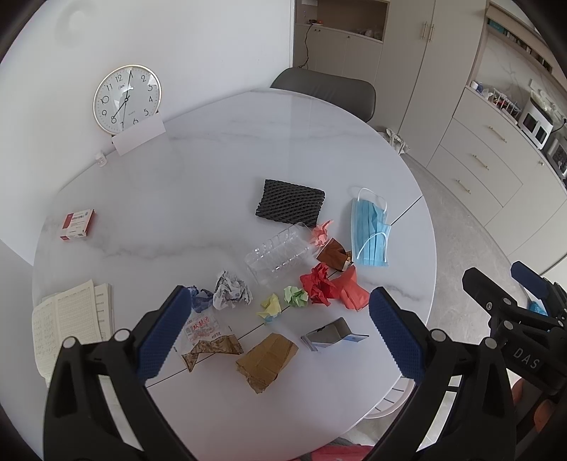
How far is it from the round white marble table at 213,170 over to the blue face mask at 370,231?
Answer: They're about 40.0 cm apart.
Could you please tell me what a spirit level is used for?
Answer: A spirit level is used to check whether a surface is perfectly horizontal or vertical.
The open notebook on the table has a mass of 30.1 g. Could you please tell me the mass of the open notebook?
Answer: 30.1 g
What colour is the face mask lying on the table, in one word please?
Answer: Blue
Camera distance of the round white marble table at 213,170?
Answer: Approximately 52.6 cm.
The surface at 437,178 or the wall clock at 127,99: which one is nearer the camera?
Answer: The wall clock at 127,99 is closer.
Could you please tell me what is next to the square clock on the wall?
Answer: The clock on the wall is actually round, not square, and a white box-like object is just below it.
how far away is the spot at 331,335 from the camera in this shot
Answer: I'd estimate 29.3 cm.
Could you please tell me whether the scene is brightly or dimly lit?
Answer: Brightly lit
